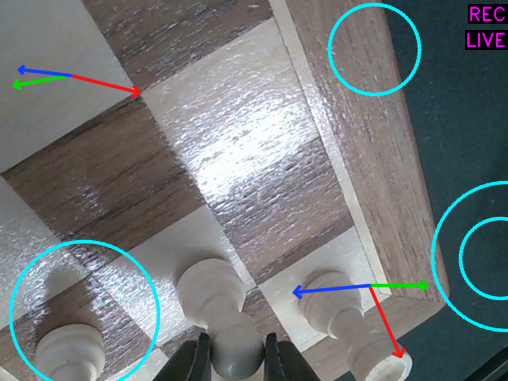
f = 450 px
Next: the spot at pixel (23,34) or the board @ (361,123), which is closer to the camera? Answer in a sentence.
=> Measured from the camera, the closer of the spot at pixel (23,34) and the board @ (361,123) is the spot at pixel (23,34).
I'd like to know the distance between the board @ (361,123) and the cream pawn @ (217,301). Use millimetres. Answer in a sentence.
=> The Euclidean distance from the board @ (361,123) to the cream pawn @ (217,301) measures 53 mm.
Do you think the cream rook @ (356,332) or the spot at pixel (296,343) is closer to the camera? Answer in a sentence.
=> Of the cream rook @ (356,332) and the spot at pixel (296,343), nearest the camera position is the cream rook @ (356,332).
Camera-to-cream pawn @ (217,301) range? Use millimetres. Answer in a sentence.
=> The depth of the cream pawn @ (217,301) is 99 mm.
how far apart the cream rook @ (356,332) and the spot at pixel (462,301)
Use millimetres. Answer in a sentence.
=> Measured in 3D, the distance from the cream rook @ (356,332) to the spot at pixel (462,301) is 110 mm.
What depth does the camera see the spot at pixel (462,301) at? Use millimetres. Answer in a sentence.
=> The spot at pixel (462,301) appears at a camera distance of 198 mm.
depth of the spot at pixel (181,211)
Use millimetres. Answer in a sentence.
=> In camera coordinates, the spot at pixel (181,211) has a depth of 101 mm.
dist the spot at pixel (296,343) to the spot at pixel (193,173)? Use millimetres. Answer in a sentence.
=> The distance from the spot at pixel (296,343) to the spot at pixel (193,173) is 66 mm.
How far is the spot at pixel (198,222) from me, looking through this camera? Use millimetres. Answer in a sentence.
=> The estimated depth of the spot at pixel (198,222) from the camera is 104 mm.
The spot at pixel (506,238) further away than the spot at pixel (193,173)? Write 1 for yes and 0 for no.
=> 1
